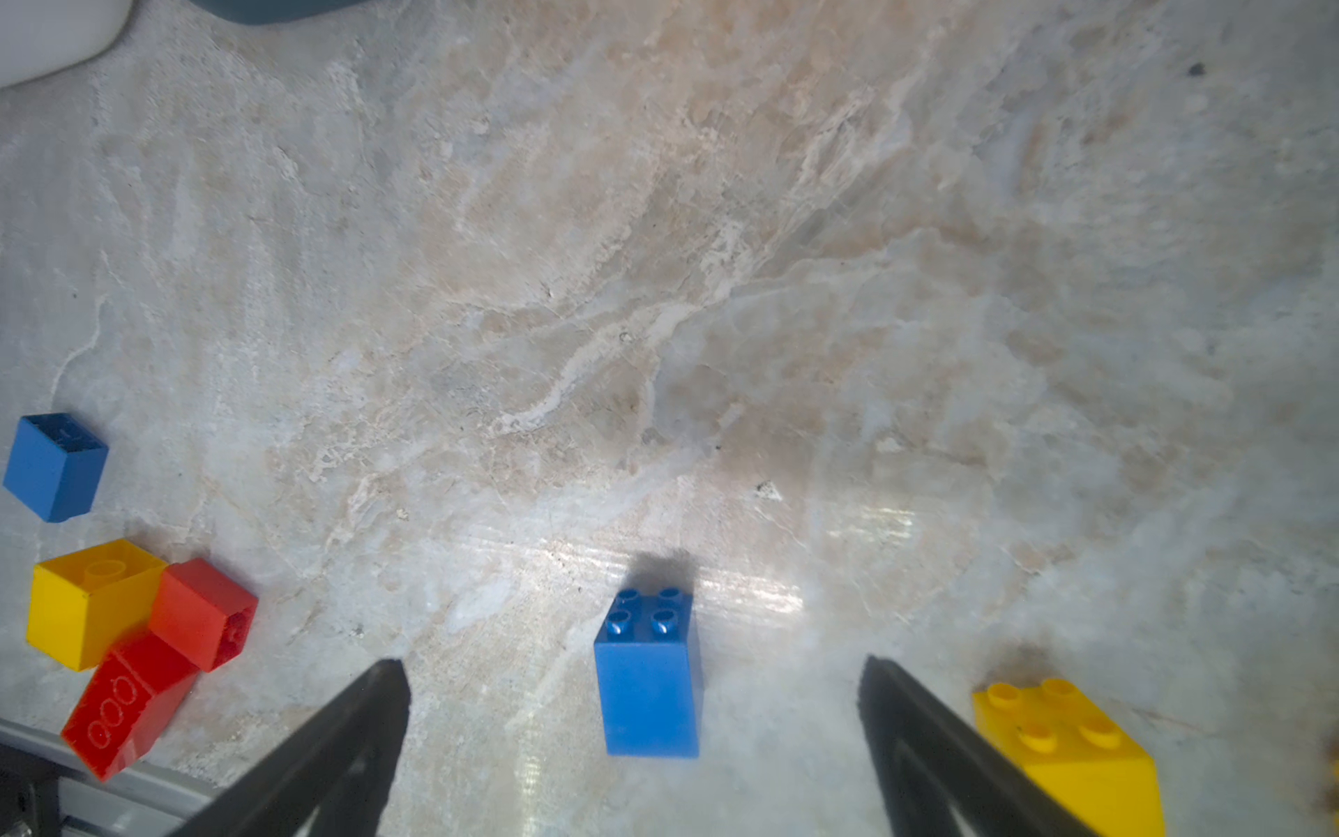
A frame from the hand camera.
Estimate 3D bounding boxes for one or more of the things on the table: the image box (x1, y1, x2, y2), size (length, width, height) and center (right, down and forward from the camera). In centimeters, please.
- blue toy brick: [594, 588, 702, 757], [4.7, 3.3, 3.1], [-0.5, 8.2, 17.1] cm

